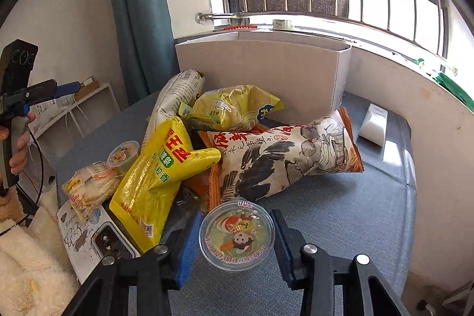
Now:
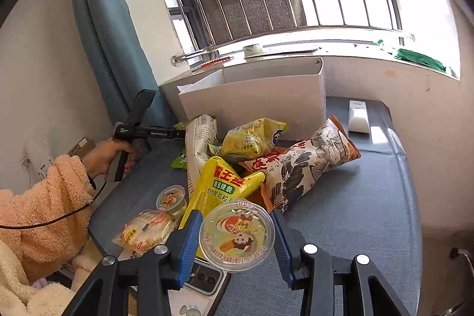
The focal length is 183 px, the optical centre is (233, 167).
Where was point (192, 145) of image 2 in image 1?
[160, 99]
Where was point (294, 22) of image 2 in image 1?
[334, 11]
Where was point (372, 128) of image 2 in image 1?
[388, 142]
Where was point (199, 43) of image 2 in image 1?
[231, 8]
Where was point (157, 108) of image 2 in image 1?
[167, 61]
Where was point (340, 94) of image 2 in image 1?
[361, 94]
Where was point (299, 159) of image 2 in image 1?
[273, 148]
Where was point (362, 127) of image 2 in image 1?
[376, 137]
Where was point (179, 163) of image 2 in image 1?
hidden
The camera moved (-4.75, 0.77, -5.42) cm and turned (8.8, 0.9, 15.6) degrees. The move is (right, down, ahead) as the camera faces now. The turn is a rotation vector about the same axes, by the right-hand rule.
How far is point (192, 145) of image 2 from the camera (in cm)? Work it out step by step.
Match in image 1: (160, 99)
Lens distortion: too large to triangulate
Estimated depth ~ 26.4 cm
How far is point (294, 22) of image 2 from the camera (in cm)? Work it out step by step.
Match in image 1: (334, 11)
Lens distortion: too large to triangulate
Estimated depth ~ 65.6 cm
